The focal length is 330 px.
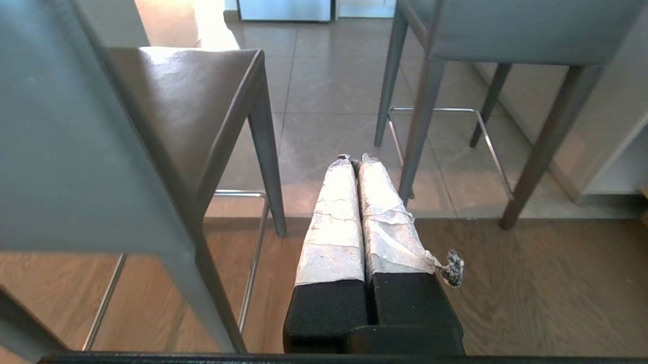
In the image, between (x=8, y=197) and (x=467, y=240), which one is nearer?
(x=8, y=197)

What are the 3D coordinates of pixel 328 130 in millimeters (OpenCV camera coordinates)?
(12, -241, 1442)

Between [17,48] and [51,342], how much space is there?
2.069 ft

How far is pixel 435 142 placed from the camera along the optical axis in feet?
4.543

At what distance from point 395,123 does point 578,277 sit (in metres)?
0.871

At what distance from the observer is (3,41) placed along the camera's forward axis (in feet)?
0.561

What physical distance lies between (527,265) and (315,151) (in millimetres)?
830

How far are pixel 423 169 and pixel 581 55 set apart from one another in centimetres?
64.8

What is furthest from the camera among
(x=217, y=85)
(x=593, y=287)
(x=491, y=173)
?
(x=491, y=173)

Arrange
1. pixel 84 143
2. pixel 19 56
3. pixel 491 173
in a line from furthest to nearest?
1. pixel 491 173
2. pixel 84 143
3. pixel 19 56

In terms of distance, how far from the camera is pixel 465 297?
901 mm

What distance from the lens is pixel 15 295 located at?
2.849 ft

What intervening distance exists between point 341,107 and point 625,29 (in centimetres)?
106.5

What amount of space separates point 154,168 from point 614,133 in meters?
1.160

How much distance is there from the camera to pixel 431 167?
127.5cm

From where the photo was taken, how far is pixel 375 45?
2.059 m

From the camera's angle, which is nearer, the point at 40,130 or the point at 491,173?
the point at 40,130

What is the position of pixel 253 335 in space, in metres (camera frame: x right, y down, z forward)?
(-0.181, 0.382, 0.824)

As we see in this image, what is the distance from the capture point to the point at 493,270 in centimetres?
95.9

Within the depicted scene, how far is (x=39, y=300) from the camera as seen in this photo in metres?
0.861

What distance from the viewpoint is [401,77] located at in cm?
178.8

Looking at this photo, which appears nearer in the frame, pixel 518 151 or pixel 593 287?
pixel 593 287

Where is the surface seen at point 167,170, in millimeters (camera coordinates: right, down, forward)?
(-135, -12, 278)
